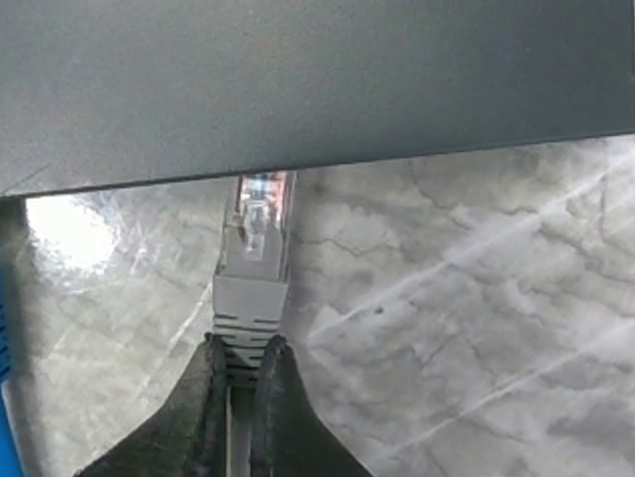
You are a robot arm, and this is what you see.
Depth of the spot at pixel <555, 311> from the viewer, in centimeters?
15.5 cm
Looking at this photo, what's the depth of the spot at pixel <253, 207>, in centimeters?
14.3 cm
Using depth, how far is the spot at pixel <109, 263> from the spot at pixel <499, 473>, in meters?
0.089 m
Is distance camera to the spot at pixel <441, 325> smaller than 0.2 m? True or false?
True
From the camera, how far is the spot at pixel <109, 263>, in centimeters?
15.1 cm
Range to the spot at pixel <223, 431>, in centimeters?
9.8 cm
